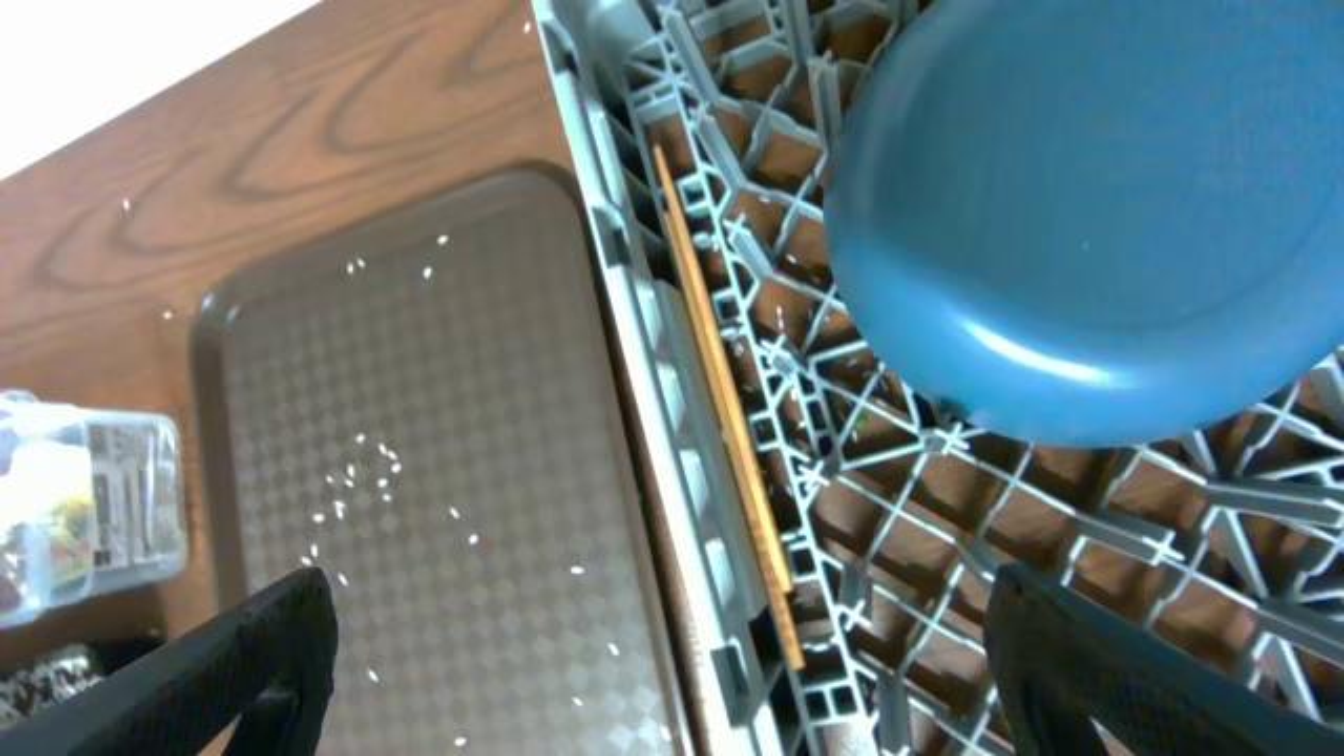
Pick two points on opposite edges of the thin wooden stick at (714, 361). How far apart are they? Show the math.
True size ~ 27.4 cm
Edge pixels: (654, 148), (802, 665)
Apparent size = sqrt((802 - 654)**2 + (665 - 148)**2) = 538 px
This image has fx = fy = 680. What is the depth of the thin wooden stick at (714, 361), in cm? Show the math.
Distance = focal length * true size / apparent size = 680 * 27.4 / 538 = 34.6 cm
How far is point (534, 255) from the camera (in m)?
0.41
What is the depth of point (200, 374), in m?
0.47
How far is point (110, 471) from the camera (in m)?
0.42
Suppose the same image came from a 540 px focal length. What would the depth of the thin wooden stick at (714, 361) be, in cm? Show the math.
Distance = focal length * true size / apparent size = 540 * 27.4 / 538 = 27.5 cm
